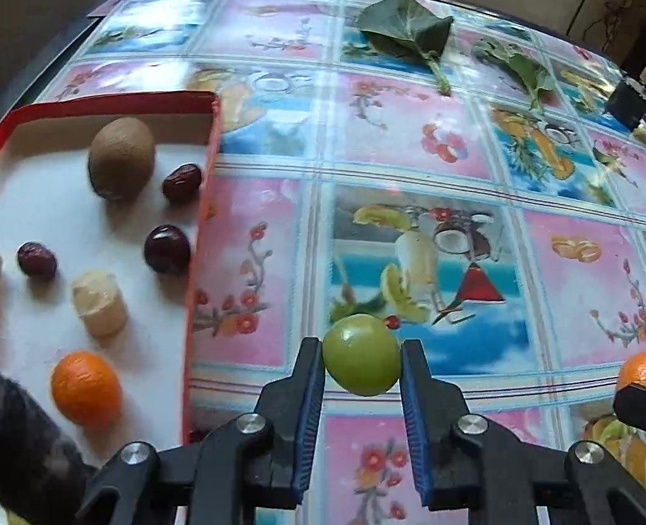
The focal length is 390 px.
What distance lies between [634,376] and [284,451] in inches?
6.75

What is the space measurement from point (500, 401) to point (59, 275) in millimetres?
266

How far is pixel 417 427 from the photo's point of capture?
79 mm

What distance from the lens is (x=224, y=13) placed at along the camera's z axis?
1.248 ft

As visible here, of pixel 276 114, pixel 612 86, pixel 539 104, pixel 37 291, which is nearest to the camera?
pixel 37 291

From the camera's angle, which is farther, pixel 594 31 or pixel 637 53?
pixel 594 31

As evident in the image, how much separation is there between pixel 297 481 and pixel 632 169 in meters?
0.47

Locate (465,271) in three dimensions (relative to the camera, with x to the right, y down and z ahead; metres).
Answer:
(0.089, 0.006, 0.233)

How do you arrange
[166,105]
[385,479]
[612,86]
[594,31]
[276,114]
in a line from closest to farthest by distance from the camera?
[385,479] → [166,105] → [276,114] → [612,86] → [594,31]

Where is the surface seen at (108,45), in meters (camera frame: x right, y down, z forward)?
(-0.247, -0.236, 0.339)

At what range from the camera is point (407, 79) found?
1.135 ft

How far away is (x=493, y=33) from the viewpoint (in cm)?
42.1

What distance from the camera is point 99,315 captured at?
0.17 meters

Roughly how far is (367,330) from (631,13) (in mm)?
1656

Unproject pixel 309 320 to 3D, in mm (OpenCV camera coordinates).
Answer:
(-8, 31, 207)

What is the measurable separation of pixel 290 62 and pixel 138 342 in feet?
0.94

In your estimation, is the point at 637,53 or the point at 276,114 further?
the point at 637,53

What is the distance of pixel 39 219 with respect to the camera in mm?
215

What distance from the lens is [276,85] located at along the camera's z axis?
0.32m

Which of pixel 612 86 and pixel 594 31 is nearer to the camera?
pixel 612 86

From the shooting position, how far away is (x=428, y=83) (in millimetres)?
347

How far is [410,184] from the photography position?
0.27m

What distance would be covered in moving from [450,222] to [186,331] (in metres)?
0.18
